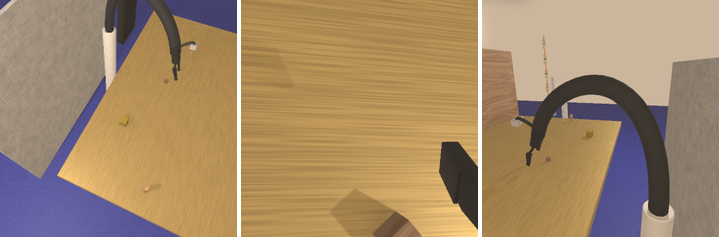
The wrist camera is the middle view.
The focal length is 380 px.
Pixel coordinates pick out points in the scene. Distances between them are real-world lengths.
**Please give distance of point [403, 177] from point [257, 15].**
12 centimeters.

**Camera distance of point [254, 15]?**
19 centimeters.

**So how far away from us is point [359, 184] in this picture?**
21 centimeters.

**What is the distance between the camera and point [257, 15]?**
19 centimeters.

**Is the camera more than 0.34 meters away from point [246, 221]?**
Nope.

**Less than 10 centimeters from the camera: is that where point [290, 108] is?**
Nope.

